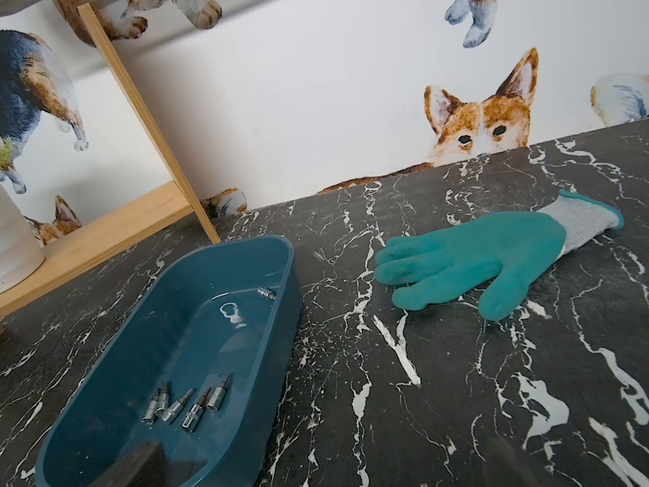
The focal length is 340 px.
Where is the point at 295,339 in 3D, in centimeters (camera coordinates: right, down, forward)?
(-2.9, 9.0, 33.6)

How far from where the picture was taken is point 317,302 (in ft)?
1.208

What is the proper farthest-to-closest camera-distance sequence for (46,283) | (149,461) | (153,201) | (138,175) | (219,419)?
1. (138,175)
2. (153,201)
3. (46,283)
4. (219,419)
5. (149,461)

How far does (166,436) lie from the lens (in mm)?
292

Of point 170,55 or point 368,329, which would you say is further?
point 170,55

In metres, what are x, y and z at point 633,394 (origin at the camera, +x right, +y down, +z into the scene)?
(0.199, 0.091, 0.212)

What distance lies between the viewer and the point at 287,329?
0.304m

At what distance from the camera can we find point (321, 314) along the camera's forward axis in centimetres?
35.2

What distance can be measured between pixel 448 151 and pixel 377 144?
111mm

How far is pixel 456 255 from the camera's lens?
332mm

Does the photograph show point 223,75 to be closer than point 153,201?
Yes

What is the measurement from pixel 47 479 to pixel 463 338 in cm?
31.7

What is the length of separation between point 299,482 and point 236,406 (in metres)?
0.089

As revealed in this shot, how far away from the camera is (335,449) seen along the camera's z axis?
0.242 meters

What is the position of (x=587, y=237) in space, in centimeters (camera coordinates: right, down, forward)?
(24.3, -0.4, 31.1)

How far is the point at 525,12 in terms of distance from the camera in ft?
1.423

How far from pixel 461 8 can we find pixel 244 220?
1.374 feet

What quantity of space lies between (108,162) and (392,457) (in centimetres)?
66.3

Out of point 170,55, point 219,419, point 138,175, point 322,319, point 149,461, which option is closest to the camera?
point 149,461

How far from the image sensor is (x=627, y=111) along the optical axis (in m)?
0.471

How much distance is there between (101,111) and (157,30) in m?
0.176

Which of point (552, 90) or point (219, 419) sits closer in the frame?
point (219, 419)

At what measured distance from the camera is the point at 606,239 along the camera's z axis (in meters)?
0.314
